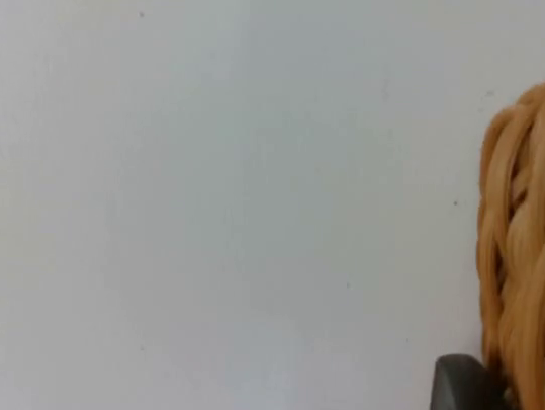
The actual distance between the spot at pixel (x=28, y=161) and the spot at pixel (x=191, y=240) is close to 4 centimeters.
The direct distance between the spot at pixel (x=358, y=329) and the spot at pixel (x=6, y=259) works out to 8 centimeters.
Looking through the camera, the spot at pixel (x=6, y=259) is about 13 centimeters away.
The distance from the spot at pixel (x=29, y=60) to the spot at pixel (x=196, y=108) is 3 centimeters.
The picture puts the spot at pixel (x=29, y=60) at a depth of 12 centimeters.
The spot at pixel (x=309, y=144) lies at roughly 13 centimeters from the camera.
